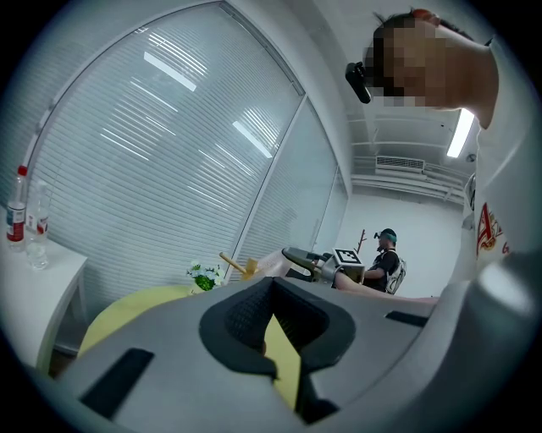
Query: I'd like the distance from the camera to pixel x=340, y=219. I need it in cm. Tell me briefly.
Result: Pixel x=340, y=219 lies at roughly 221.1 cm from the camera.
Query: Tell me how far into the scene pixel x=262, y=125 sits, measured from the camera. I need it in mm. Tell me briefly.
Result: In camera coordinates, pixel x=262, y=125 has a depth of 681 mm.
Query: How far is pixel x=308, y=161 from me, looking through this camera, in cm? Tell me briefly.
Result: The distance from the camera to pixel x=308, y=161 is 110.0 cm.
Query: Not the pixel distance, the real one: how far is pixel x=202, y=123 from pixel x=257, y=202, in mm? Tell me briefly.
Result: As the crow flies, pixel x=202, y=123 to pixel x=257, y=202 is 494 mm.
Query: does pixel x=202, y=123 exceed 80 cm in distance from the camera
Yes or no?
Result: No
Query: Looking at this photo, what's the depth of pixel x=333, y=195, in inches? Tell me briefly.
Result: Pixel x=333, y=195 is at a depth of 66.5 in.
